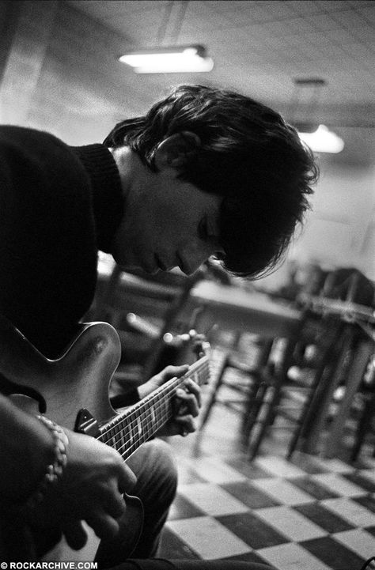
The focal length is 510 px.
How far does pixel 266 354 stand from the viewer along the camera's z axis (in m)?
3.78

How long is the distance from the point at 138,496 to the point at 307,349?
4.44m

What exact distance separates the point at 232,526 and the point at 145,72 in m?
4.30

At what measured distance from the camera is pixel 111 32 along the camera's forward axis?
5.86 m

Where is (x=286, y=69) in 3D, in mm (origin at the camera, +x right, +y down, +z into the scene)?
(911, -1975, 4668)

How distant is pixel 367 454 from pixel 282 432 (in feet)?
2.12

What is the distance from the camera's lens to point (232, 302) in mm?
3053

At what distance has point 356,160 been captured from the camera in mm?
2553

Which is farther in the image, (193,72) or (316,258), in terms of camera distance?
(316,258)

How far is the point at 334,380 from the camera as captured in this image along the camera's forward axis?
341cm

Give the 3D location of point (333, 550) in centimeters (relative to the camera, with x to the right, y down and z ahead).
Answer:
(34, 63, 120)

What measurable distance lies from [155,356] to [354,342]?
56.2 inches

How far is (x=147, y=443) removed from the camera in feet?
3.93

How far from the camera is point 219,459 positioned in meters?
2.86

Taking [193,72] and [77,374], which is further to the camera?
[193,72]

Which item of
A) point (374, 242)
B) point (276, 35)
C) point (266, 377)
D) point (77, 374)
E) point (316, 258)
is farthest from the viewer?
point (316, 258)

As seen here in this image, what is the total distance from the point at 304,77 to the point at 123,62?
1827 millimetres

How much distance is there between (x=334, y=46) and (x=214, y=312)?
197 cm

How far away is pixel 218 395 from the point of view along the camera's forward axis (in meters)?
4.37

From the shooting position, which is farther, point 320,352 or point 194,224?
point 320,352

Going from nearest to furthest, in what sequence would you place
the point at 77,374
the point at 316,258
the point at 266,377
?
the point at 77,374 < the point at 266,377 < the point at 316,258

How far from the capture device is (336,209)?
185 inches

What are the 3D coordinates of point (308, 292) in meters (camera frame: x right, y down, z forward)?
(1.61, 0.11, 6.77)
